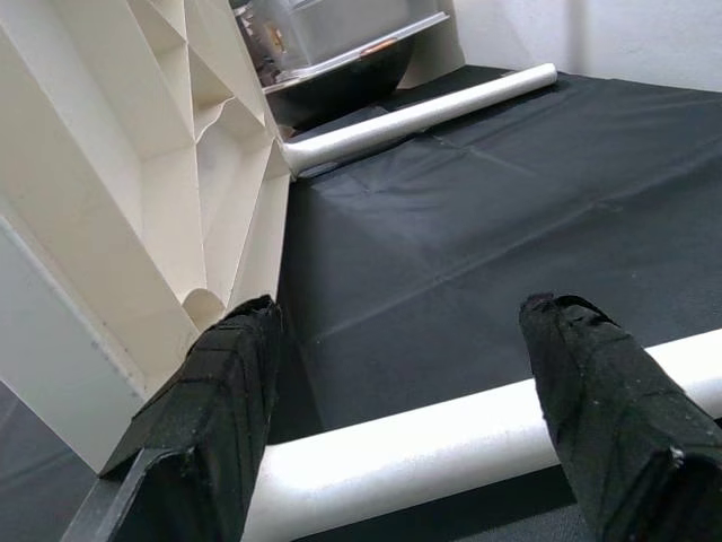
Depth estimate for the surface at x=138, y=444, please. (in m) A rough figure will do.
0.06 m
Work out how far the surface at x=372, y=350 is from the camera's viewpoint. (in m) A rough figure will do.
0.29 m
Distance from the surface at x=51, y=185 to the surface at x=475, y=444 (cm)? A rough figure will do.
17 cm
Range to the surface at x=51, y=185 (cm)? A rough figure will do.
13 cm
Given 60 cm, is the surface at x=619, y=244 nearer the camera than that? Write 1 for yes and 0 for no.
1
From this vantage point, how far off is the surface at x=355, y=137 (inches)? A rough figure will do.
25 in
